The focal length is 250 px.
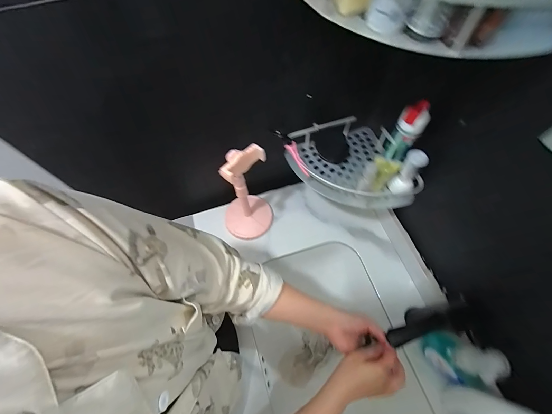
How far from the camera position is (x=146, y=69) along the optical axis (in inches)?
13.26

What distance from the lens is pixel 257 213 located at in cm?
63.6

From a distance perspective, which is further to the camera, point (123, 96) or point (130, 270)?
point (123, 96)

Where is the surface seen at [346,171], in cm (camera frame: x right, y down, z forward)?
(15.3, -7.8, 53.7)

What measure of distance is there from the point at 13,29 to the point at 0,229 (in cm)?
25.0

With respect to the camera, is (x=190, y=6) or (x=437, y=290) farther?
(x=437, y=290)

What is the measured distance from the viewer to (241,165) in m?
0.41

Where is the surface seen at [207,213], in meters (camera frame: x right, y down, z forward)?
(-0.182, 0.018, 0.659)

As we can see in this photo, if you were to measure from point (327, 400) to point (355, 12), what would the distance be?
512 mm

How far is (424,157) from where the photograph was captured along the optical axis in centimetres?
41.5

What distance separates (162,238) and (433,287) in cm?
52.0

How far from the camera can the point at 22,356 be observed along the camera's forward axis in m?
0.14

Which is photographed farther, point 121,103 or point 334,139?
point 334,139

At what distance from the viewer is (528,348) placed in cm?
38.1

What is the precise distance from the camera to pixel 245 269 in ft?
1.25

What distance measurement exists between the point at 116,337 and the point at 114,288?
0.04m

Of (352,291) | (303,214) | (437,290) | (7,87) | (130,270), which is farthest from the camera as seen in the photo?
(352,291)

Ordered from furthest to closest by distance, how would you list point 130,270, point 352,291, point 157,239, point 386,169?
point 352,291, point 386,169, point 157,239, point 130,270

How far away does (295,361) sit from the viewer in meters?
0.59

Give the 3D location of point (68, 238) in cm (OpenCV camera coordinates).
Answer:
(-14.9, 2.3, 17.8)

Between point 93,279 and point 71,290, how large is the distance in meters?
0.01

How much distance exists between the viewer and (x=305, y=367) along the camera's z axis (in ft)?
1.94

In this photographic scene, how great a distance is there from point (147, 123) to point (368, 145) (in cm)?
45.5
